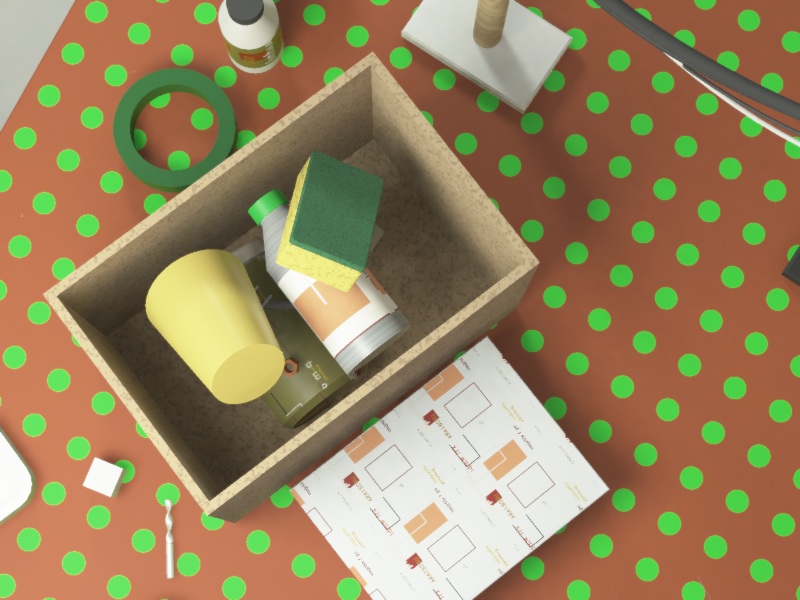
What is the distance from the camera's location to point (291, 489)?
1338mm

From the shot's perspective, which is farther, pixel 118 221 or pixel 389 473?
pixel 118 221

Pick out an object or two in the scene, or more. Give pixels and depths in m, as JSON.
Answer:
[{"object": "bottle", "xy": [327, 306], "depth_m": 1.244}, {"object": "sponge", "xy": [330, 221], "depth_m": 1.218}]

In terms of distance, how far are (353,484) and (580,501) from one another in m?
0.18

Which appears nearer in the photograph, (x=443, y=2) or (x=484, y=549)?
(x=484, y=549)

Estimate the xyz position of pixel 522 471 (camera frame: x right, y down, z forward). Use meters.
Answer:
(0.099, 0.138, 1.341)

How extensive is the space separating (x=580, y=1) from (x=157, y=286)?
483mm

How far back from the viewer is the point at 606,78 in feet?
4.78

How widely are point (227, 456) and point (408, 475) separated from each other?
16.4 cm

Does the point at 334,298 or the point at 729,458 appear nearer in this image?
the point at 334,298

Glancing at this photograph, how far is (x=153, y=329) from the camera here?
1416 millimetres

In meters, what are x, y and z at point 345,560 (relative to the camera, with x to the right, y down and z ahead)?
(-0.044, 0.208, 1.329)

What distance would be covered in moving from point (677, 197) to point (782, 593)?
0.35 m

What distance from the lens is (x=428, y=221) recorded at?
1.43 m

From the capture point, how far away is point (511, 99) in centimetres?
143.7

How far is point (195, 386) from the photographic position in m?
1.41

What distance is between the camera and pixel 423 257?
1427 mm

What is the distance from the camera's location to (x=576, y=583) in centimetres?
138.8
